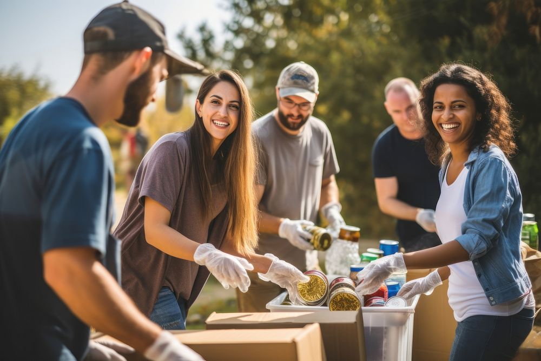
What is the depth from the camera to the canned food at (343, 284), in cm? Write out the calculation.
Opposite edges: (329, 287), (354, 283)
Physical size parallel to the image plane ≈ 12.1 cm
Size in the image = √((354 − 329)² + (287 − 283)²) = 25 px
Focal length ≈ 550 px
Depth = focal length × physical size ÷ size in the image = 550 × 12.1 ÷ 25 = 266.2 cm
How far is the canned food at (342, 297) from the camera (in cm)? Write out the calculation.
Opposite edges: (328, 303), (361, 303)
Physical size parallel to the image plane ≈ 14.9 cm
Size in the image = 361 − 328 = 33 px
Depth = focal length × physical size ÷ size in the image = 550 × 14.9 ÷ 33 = 248.3 cm
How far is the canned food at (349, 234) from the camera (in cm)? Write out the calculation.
Opposite edges: (339, 231), (360, 235)
Physical size parallel to the image plane ≈ 13.3 cm
Size in the image = √((360 − 339)² + (235 − 231)²) = 21 px
Depth = focal length × physical size ÷ size in the image = 550 × 13.3 ÷ 21 = 348.3 cm
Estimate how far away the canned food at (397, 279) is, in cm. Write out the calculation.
Opposite edges: (387, 279), (406, 279)
Physical size parallel to the image plane ≈ 10.7 cm
Size in the image = 406 − 387 = 19 px
Depth = focal length × physical size ÷ size in the image = 550 × 10.7 ÷ 19 = 309.7 cm
